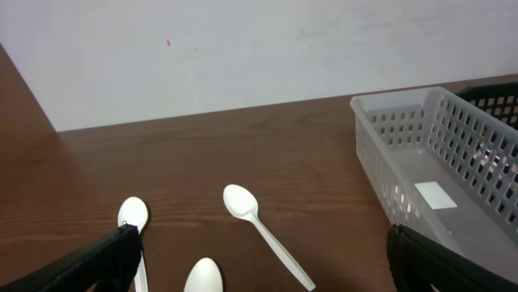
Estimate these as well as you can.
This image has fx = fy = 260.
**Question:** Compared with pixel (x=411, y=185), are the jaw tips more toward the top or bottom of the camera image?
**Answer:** Bottom

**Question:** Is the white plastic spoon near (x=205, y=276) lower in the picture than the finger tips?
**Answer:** Yes

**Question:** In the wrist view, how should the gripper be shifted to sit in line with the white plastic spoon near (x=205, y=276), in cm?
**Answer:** Left by 5.3 centimeters, then down by 15.5 centimeters

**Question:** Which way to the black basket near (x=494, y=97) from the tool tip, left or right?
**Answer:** Right

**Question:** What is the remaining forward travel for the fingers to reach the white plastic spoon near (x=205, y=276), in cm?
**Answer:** 10.4 centimeters

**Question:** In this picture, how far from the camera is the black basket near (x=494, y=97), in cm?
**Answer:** 34.6 centimeters

